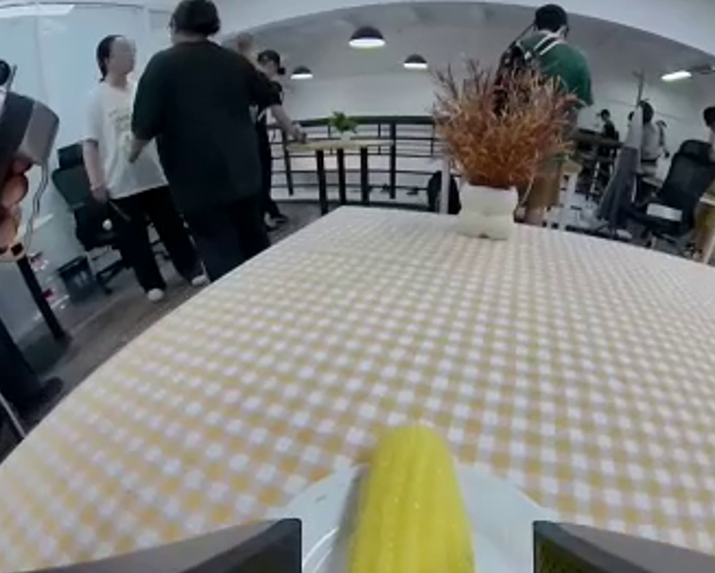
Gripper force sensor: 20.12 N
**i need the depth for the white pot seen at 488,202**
Approximately 0.488 metres

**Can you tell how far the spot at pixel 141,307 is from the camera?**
Approximately 2.055 metres

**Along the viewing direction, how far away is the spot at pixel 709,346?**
Approximately 0.248 metres

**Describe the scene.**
A table with a checked cloth stands in a busy indoor space, with a yellow, corn-like object on a white plate close to the camera. A vase of dried reddish-brown stems sits at the far side of the table. Several people are standing in the background, near office chairs, railings and other tables.

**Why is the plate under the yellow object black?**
The plate under the yellow object is white, not black.

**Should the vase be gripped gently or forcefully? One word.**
Gently

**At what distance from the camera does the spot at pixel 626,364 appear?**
Approximately 0.237 metres

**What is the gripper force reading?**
20.12 N

